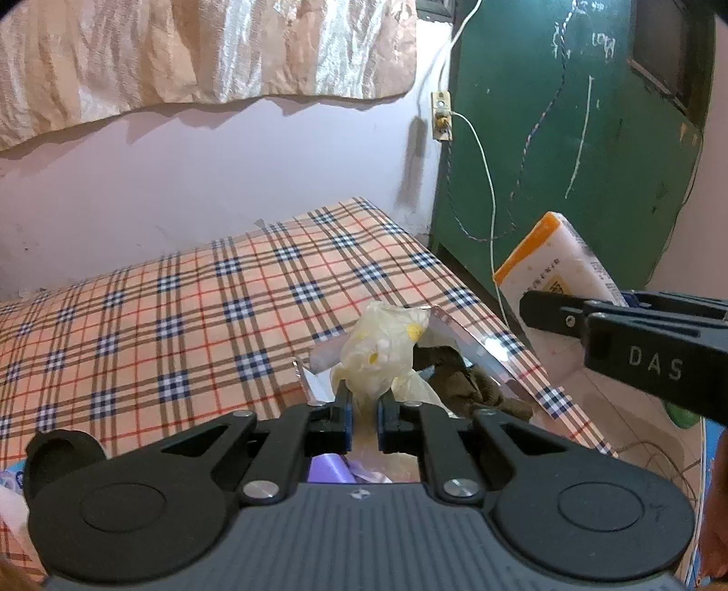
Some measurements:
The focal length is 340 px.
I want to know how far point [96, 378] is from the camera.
31.8 cm
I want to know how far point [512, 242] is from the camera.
87.6 cm
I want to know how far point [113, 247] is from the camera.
81.1 cm
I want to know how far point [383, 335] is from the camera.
13.1 cm
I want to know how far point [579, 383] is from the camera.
89.9 cm
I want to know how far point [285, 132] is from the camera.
84.7 cm
